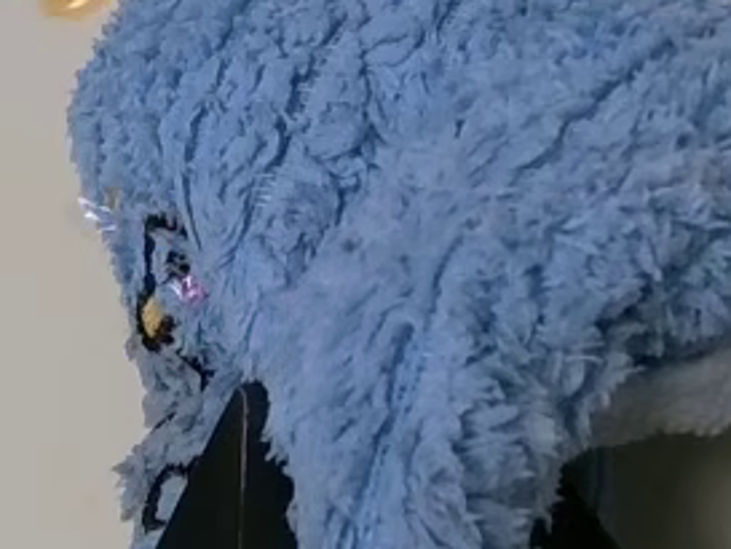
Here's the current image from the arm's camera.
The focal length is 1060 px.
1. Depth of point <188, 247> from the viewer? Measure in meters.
0.11 meters
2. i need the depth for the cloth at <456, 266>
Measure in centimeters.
9 centimeters
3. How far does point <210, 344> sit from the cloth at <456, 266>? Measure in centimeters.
3 centimeters
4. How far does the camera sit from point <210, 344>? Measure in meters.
0.11 meters
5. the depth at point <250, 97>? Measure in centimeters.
11 centimeters
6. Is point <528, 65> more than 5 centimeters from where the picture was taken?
yes
